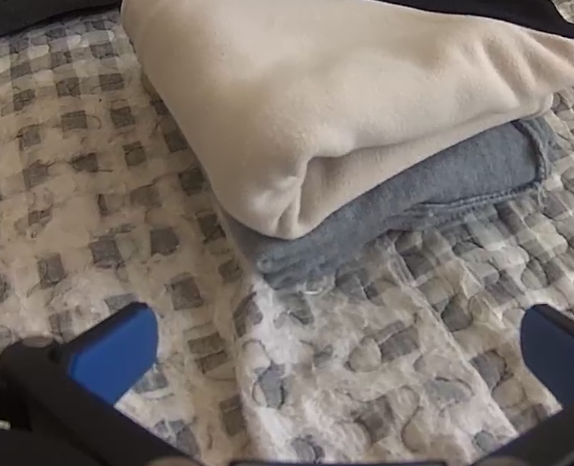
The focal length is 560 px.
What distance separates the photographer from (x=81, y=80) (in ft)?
1.182

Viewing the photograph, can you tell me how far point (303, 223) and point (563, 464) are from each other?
0.589ft

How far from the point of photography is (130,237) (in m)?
0.294

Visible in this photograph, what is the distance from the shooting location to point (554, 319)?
0.123 m

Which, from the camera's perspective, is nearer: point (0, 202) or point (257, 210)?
point (257, 210)

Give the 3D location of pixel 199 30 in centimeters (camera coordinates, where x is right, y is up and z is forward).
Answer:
(-3.9, 8.6, 23.0)

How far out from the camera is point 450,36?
0.223 meters

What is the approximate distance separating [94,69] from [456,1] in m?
0.250

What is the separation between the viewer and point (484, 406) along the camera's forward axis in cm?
22.9

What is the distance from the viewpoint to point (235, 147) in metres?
0.204

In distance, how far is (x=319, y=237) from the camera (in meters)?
0.246

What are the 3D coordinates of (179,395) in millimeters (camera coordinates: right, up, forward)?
(-49, -74, 244)

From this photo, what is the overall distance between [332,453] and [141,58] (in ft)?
0.657

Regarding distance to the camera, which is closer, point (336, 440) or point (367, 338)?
point (336, 440)

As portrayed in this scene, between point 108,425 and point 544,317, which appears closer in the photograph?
point 108,425

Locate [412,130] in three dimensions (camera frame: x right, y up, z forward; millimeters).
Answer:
(49, 40, 214)

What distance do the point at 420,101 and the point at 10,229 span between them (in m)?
0.230

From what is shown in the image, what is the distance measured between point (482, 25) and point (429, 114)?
0.055m

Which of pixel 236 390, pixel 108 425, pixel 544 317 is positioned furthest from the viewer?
pixel 236 390

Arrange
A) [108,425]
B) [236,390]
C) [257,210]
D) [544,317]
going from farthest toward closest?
[236,390] → [257,210] → [544,317] → [108,425]

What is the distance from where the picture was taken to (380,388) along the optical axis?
0.236m

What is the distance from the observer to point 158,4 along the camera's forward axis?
24.7cm
